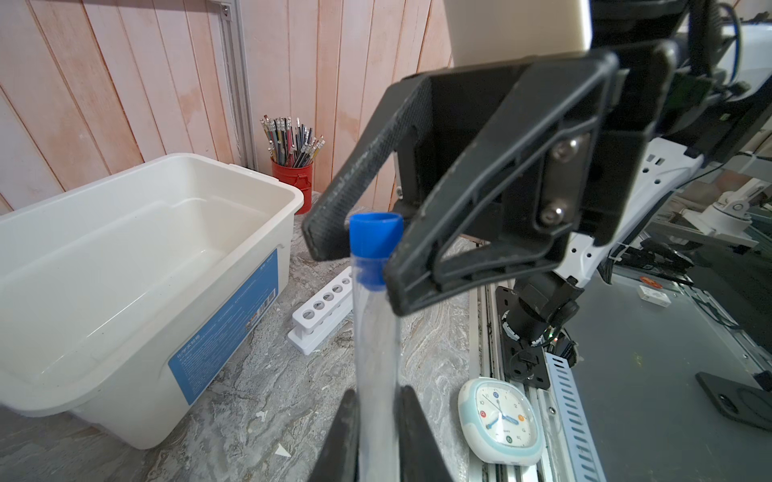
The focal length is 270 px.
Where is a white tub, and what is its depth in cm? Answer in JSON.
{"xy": [250, 177], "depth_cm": 42.1}
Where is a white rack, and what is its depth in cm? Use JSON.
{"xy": [322, 308], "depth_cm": 42.3}
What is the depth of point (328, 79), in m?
0.665
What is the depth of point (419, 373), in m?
0.416
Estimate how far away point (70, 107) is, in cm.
42.6
